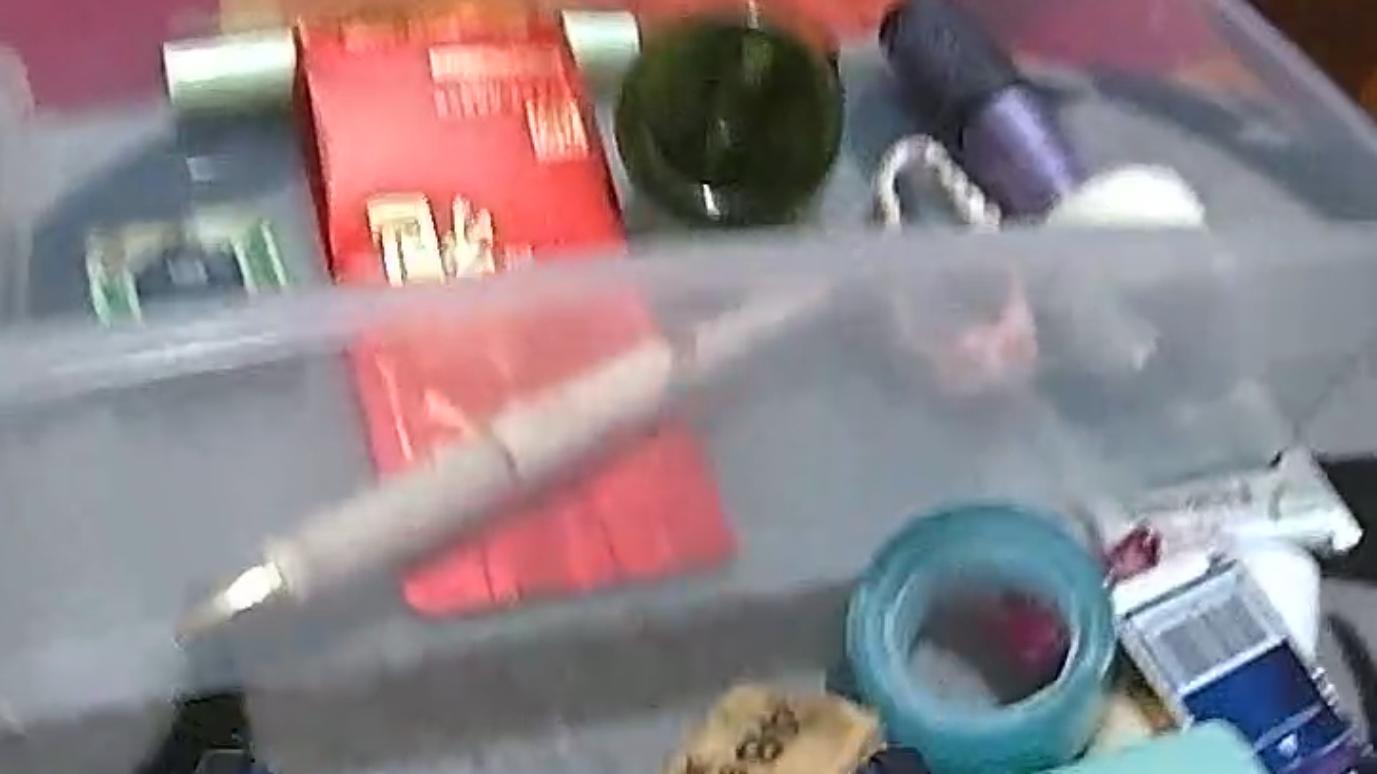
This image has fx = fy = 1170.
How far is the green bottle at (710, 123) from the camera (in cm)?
21.6
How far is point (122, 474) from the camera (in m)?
0.114
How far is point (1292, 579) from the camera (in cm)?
17.1
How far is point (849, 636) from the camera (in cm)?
16.0
